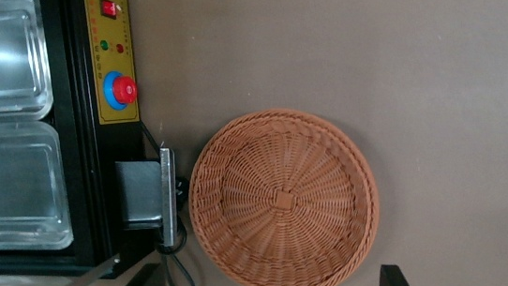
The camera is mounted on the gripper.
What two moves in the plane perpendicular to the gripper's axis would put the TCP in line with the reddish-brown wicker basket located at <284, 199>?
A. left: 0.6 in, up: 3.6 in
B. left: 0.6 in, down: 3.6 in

B.

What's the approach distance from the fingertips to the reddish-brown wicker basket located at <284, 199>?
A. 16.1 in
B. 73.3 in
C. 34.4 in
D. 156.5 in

A.

